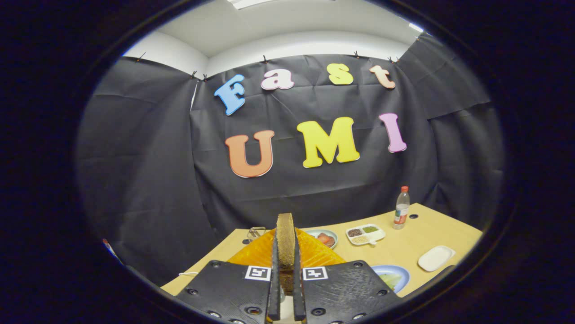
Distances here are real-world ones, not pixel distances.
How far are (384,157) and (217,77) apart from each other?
142.7cm

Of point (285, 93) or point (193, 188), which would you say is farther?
point (285, 93)

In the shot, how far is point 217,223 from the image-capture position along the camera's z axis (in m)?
0.795

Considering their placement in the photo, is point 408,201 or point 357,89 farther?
point 357,89

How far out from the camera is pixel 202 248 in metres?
0.618

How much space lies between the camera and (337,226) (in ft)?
2.281

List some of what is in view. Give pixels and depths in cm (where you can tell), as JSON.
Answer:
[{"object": "small empty white tray", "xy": [435, 258]}, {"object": "red cap", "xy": [405, 189], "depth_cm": 46.4}, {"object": "wooden table", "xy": [404, 251]}, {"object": "black cloth wall", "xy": [148, 180]}, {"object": "white divided tray", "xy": [365, 234], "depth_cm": 50.9}]

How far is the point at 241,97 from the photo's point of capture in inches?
33.46

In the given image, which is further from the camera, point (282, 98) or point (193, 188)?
point (282, 98)

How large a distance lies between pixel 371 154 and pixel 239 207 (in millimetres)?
916

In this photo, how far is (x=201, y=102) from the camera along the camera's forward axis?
79.4 cm

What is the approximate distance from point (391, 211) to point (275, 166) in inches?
35.26

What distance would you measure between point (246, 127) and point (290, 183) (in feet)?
1.591

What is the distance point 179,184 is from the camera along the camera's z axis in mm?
630

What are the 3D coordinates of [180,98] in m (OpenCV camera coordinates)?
(-0.761, -0.515, 0.657)

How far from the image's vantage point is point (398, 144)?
0.797 meters

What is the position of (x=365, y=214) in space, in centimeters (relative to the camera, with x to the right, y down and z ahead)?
(48.6, 37.9, 81.2)

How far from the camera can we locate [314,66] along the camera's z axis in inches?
32.77
